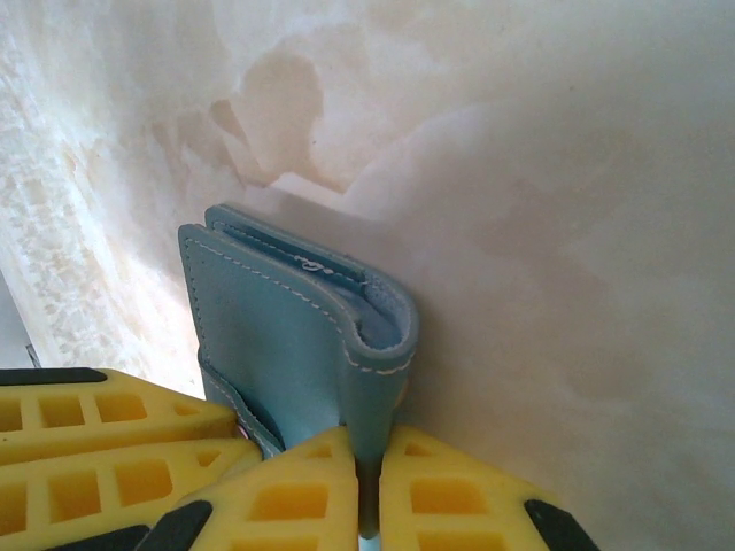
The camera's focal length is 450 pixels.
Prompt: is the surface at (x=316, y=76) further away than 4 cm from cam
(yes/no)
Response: Yes.

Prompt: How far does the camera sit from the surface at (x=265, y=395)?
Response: 10.4 cm.

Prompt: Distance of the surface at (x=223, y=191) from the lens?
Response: 11.9 cm.

